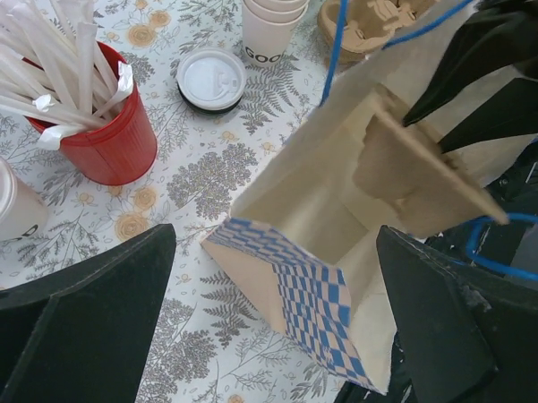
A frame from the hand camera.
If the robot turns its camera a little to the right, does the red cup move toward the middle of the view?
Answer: No
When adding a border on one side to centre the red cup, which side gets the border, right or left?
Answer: Left
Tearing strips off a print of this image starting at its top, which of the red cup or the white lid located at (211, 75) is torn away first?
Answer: The white lid
